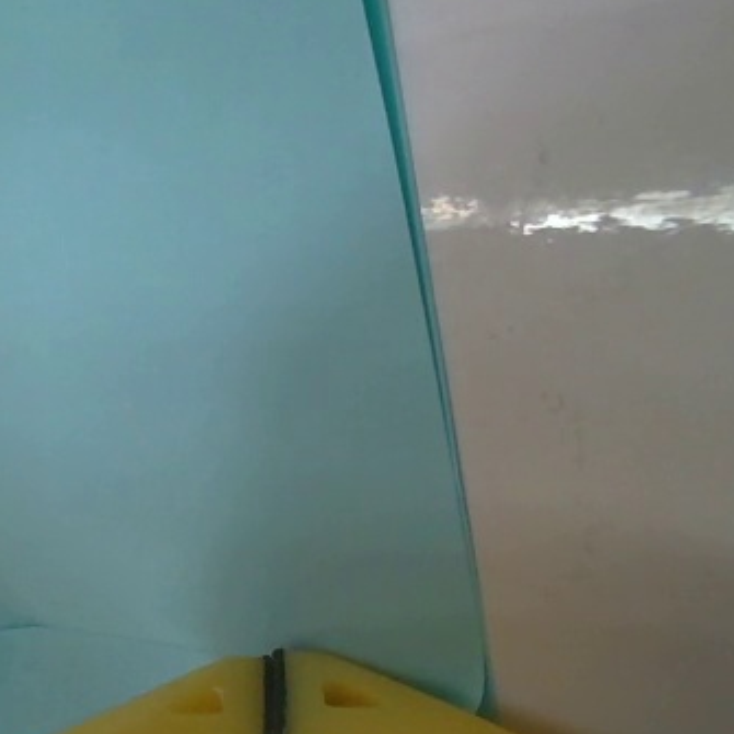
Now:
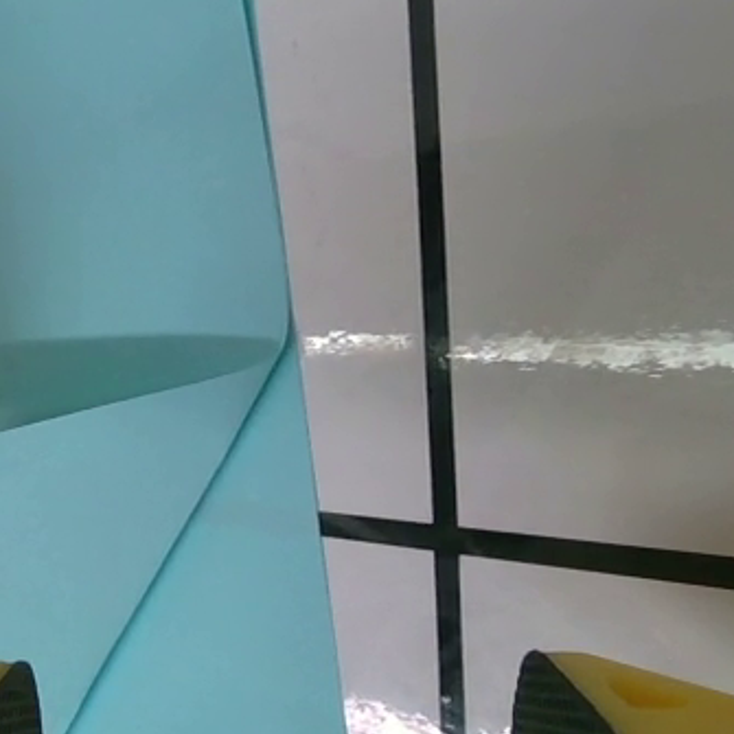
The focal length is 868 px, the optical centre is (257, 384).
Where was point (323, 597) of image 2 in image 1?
out of view
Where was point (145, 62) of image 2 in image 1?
[222, 145]
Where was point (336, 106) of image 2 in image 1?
[642, 300]
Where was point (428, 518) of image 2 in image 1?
out of view
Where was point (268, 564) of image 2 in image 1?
out of view
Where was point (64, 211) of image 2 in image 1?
[100, 364]
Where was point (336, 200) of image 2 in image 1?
[633, 482]
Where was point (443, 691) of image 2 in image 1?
out of view
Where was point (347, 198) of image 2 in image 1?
[660, 484]
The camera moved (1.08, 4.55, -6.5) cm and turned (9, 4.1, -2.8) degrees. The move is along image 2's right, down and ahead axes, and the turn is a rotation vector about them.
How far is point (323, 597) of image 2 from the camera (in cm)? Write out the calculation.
In image 1: out of view, so can't triangulate
Depth by eye ≈ 13.7 cm
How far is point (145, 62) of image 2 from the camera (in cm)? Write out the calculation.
In image 1: (222, 145)
Lens distortion: small
Without the rotation = (222, 145) rotated by (-9, -4.1, 2.8) degrees = (170, 283)
Shift in y = 283 - 62 = 221 px
Pixels from centre = 283 - 384 = -101 px
Depth = (focal length * move down - pixels from centre * move ahead) / shift = (868 * 4.55 - (-101) * (-6.5)) / 221 = (3949.4 - 656.5) / 221 = 3292.9 / 221 = 14.9 cm
